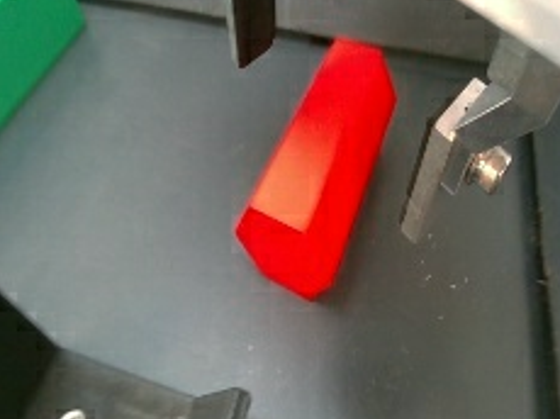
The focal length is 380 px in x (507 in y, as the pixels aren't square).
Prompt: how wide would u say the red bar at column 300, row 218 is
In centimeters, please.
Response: 4.8cm

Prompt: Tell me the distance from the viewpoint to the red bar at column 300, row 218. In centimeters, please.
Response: 16.0cm

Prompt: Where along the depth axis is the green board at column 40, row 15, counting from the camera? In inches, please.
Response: 11.0in

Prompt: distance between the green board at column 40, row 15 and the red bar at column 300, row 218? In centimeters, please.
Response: 25.0cm

